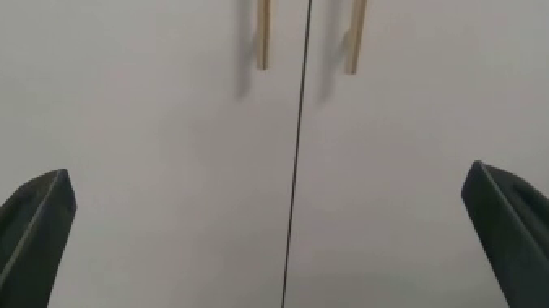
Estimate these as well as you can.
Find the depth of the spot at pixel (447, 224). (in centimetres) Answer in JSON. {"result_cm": 61.9}
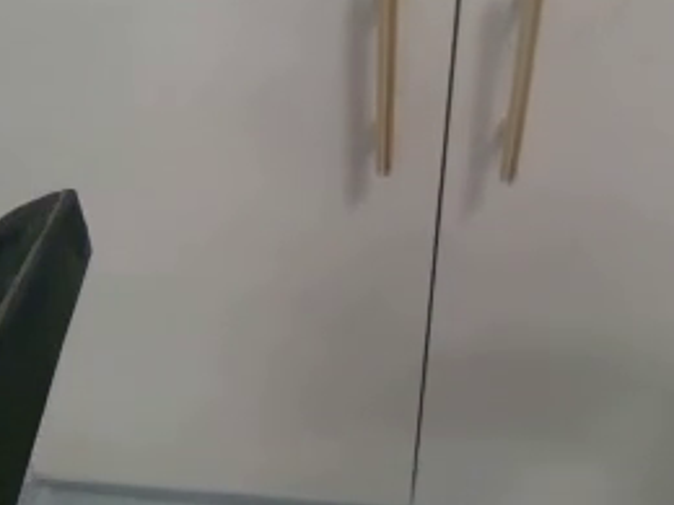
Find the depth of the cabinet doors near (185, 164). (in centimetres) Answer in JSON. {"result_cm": 57.5}
